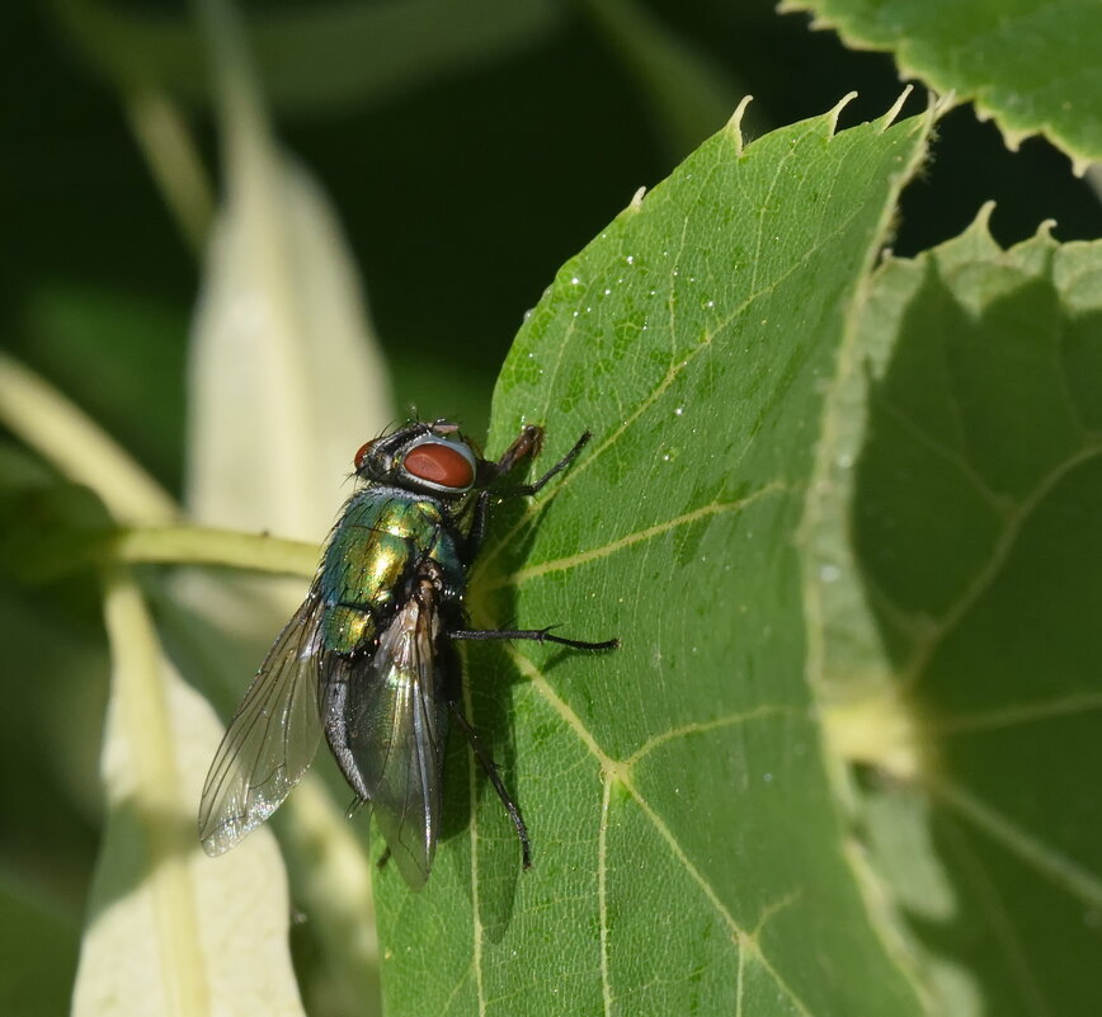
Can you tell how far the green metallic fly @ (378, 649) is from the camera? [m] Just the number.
0.049
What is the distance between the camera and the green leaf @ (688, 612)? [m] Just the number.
0.038
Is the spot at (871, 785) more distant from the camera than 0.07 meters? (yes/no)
No
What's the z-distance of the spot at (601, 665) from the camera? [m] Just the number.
0.041
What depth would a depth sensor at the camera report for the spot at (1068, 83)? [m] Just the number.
0.044
